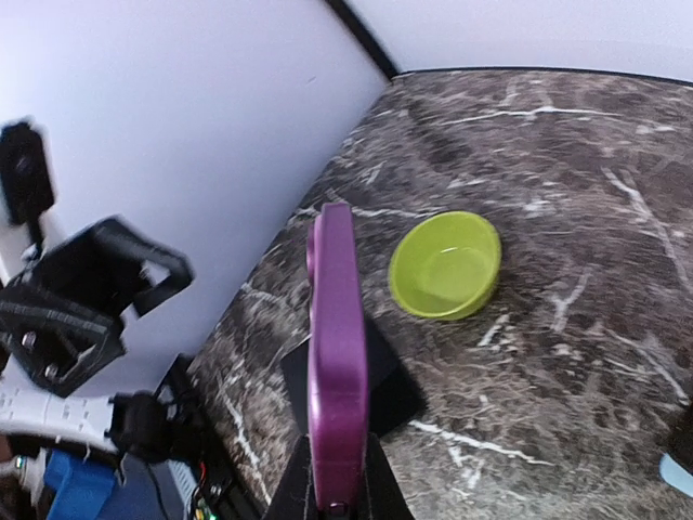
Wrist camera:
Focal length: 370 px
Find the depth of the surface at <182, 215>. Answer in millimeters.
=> 586 mm
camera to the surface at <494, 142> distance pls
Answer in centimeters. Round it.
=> 44 cm
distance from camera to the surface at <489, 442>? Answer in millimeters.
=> 275 mm
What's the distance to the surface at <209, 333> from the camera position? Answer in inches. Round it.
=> 27 in
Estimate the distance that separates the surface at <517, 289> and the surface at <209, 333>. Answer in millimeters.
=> 556 mm
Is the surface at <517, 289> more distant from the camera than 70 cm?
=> no
